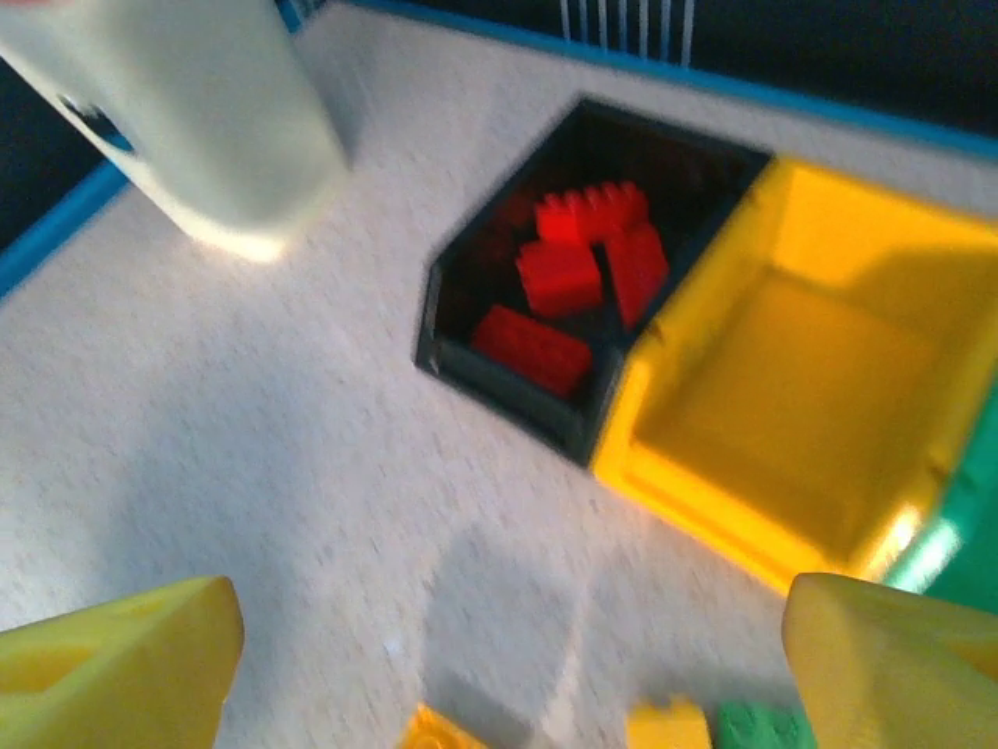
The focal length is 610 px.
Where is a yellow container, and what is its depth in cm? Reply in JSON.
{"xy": [802, 390], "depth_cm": 32.0}
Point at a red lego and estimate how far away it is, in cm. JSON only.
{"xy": [538, 351], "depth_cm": 34.2}
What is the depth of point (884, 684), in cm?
7.1
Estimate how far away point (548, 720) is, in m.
0.277
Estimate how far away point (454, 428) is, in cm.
35.8
